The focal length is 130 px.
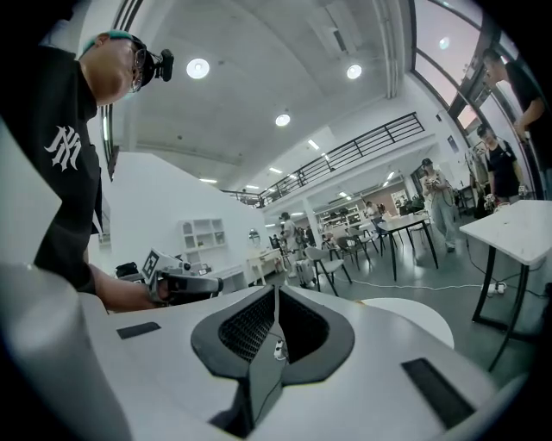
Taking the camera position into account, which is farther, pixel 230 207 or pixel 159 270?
pixel 230 207

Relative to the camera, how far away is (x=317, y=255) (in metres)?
2.04

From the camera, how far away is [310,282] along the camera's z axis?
2191 mm

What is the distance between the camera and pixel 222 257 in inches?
108.97

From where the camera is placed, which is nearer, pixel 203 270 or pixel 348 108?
pixel 203 270

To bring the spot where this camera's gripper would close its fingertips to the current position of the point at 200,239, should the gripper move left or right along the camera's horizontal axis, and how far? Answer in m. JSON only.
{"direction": "left", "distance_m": 1.576}

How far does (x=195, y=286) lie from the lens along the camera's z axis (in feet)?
0.61

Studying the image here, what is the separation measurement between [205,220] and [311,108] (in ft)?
18.26

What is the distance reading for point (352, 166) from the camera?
377.2 cm

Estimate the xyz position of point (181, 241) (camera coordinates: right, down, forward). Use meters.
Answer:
(-1.809, 0.357, 2.142)

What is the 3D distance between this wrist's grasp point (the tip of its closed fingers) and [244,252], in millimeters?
3358

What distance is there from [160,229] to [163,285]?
2.59 metres

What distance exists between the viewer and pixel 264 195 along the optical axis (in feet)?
21.73

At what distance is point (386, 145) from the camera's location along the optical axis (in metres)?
3.09

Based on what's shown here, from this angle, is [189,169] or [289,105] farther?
[189,169]

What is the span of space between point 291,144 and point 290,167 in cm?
226.1

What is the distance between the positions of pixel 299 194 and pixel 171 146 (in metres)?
5.84

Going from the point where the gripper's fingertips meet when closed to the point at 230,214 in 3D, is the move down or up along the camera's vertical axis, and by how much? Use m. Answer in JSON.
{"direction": "up", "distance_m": 0.281}

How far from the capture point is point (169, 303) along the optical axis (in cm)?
17.8

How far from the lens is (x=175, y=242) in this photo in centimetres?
207.0

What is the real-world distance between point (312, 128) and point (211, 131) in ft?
13.62

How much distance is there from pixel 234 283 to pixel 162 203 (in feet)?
7.60

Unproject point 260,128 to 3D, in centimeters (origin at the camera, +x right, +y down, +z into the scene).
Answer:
(-67.9, -398.8, 479.4)

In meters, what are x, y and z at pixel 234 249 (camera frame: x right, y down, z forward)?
(-1.040, 0.647, 3.053)

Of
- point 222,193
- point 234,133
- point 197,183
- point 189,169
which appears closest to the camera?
point 197,183

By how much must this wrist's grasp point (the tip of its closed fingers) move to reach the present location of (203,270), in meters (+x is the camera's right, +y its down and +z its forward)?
(-1.417, 0.860, 2.136)

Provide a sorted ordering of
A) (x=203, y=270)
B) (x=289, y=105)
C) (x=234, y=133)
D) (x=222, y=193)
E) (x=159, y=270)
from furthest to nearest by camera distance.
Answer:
(x=234, y=133) → (x=289, y=105) → (x=222, y=193) → (x=203, y=270) → (x=159, y=270)
